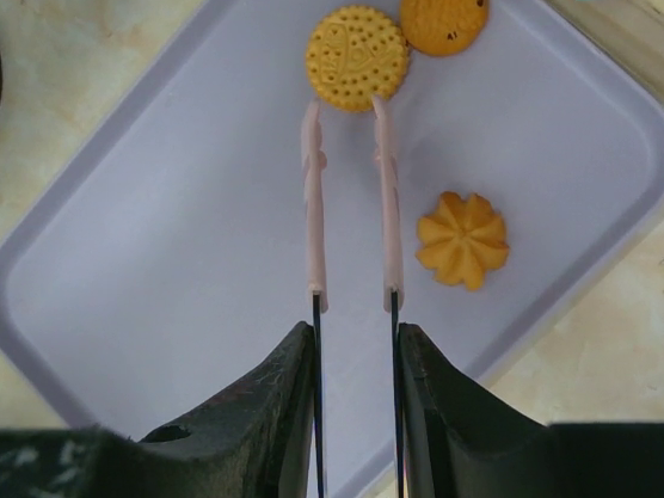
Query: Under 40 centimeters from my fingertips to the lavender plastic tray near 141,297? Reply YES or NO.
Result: YES
